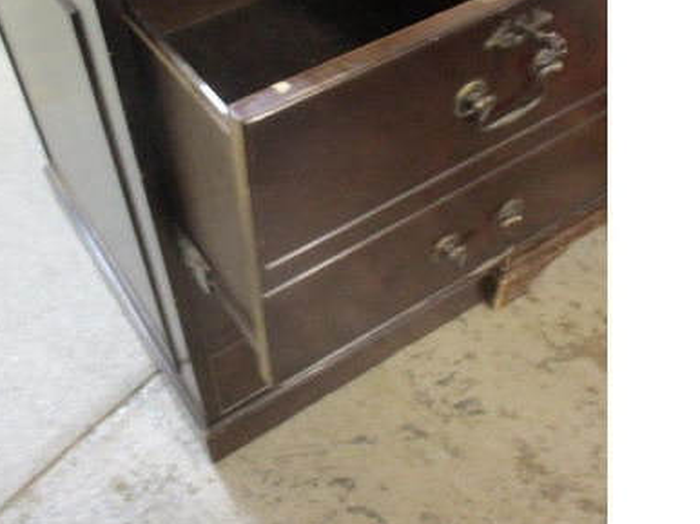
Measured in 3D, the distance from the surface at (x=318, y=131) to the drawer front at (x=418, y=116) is 116 millimeters.
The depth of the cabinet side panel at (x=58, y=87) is 1278 millimeters.
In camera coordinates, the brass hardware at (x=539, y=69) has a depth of 1060 millimeters.
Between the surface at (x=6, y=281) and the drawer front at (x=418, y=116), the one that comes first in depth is the drawer front at (x=418, y=116).
